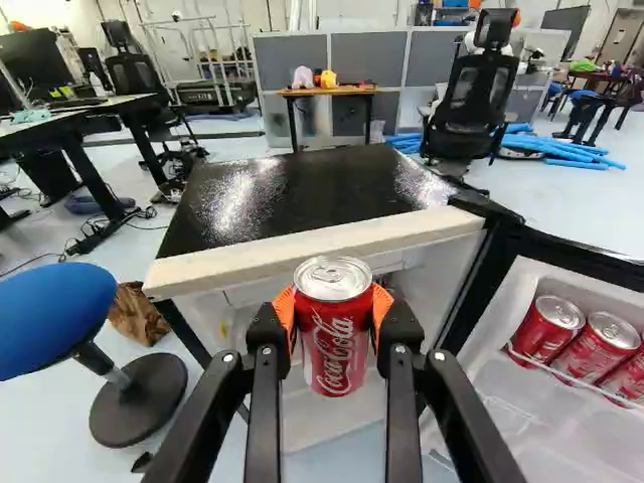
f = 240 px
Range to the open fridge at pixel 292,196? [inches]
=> 15.6 in
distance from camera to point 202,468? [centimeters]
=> 9.0 cm
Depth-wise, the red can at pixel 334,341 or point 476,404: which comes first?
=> point 476,404
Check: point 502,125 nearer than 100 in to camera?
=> yes
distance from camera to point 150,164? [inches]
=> 78.7 in
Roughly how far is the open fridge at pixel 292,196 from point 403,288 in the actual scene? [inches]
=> 14.5 in
